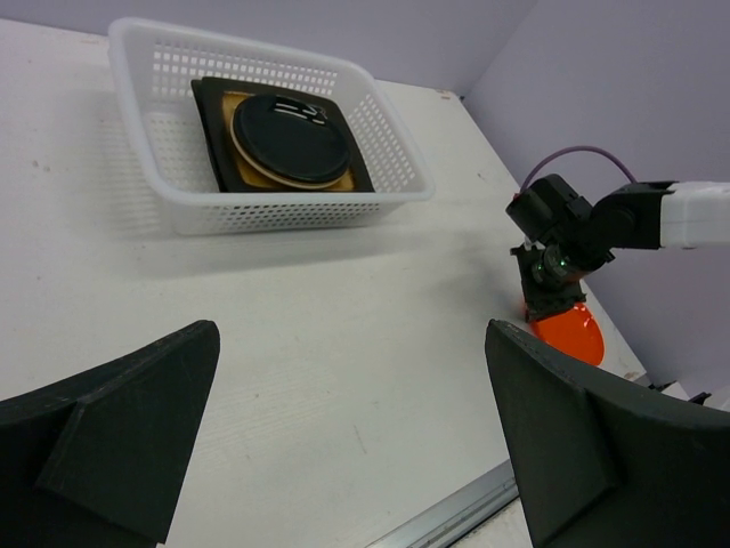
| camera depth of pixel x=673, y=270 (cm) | 72.5 |
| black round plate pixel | x=295, y=135 |
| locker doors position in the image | no locker doors in view |
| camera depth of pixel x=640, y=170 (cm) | 74.1 |
